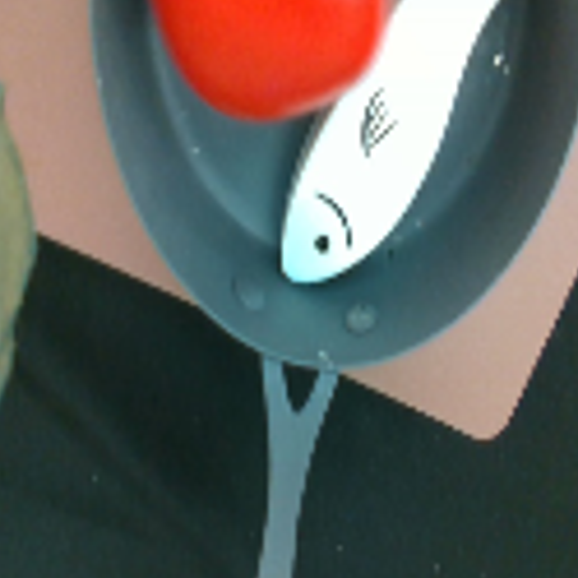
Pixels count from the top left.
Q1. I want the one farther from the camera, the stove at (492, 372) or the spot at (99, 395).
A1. the spot at (99, 395)

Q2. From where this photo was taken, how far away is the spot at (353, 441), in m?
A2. 0.273 m

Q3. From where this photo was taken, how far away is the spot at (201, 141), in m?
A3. 0.189 m

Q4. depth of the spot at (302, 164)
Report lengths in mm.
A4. 173 mm

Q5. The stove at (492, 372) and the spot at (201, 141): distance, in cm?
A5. 12.4 cm

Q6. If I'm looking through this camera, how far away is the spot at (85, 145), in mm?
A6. 189 mm

